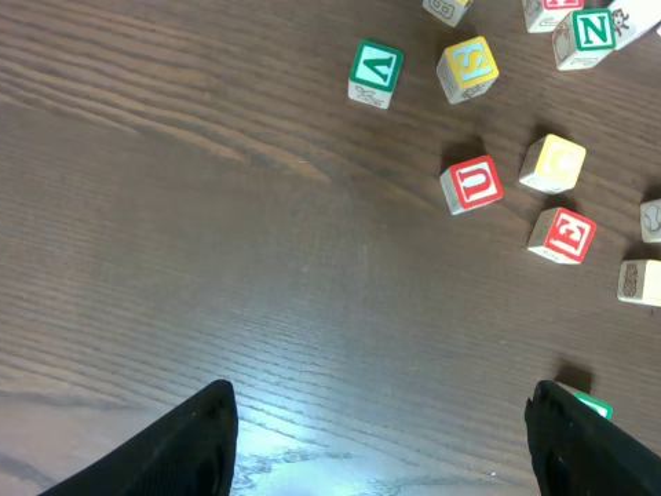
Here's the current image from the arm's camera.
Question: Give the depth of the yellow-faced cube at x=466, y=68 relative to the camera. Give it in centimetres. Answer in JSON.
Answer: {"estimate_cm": 30}

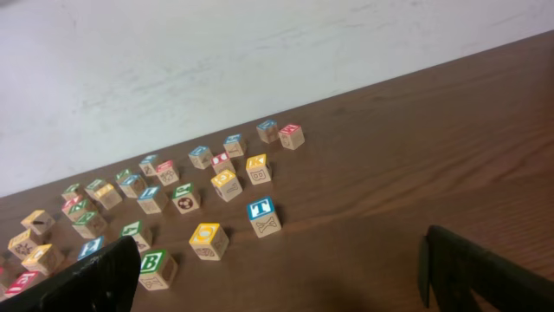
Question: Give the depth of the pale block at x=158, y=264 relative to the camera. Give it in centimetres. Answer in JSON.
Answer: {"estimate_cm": 30}

